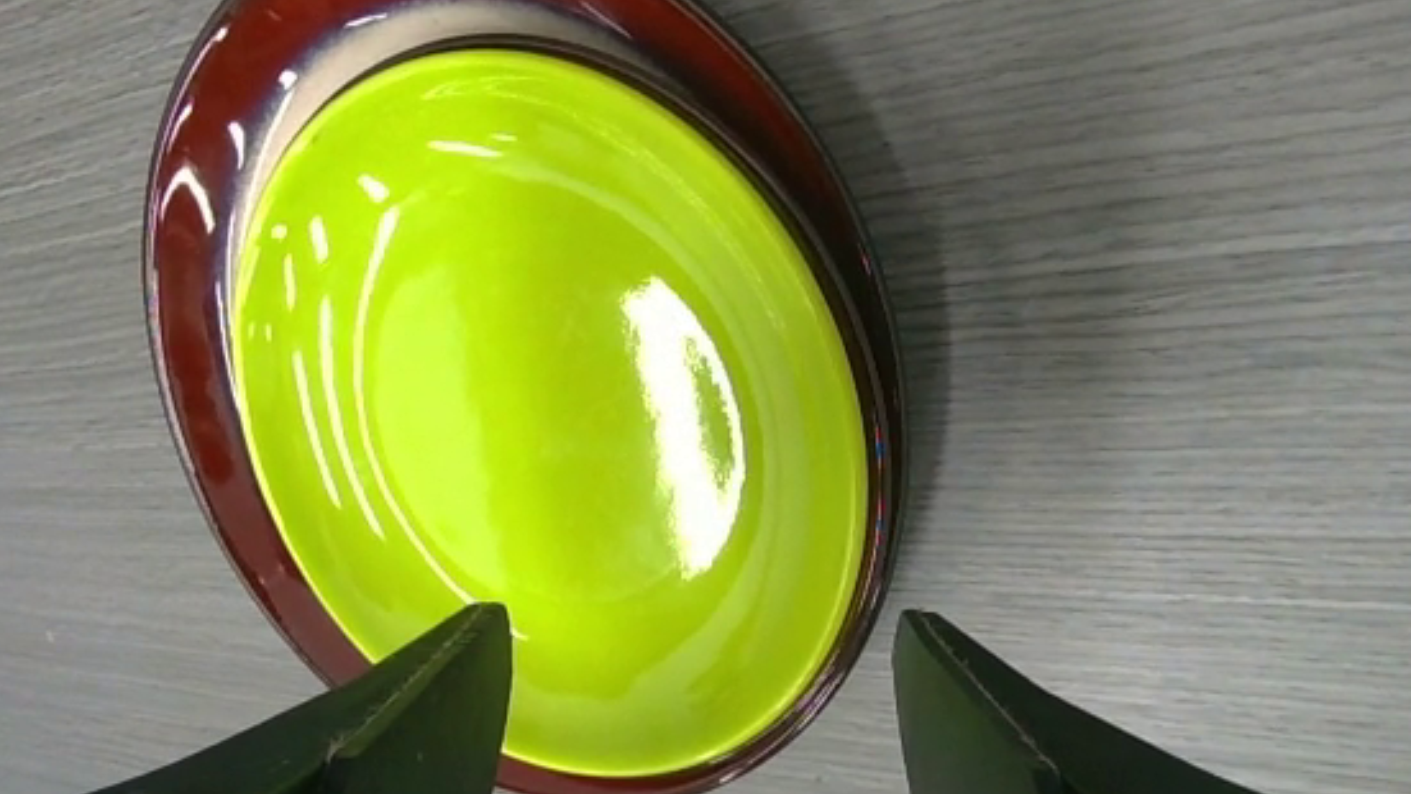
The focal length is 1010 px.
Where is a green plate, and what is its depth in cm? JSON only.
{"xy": [544, 380], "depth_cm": 20.4}
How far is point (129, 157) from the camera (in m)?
0.271
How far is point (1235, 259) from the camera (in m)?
0.166
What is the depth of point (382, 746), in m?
0.093
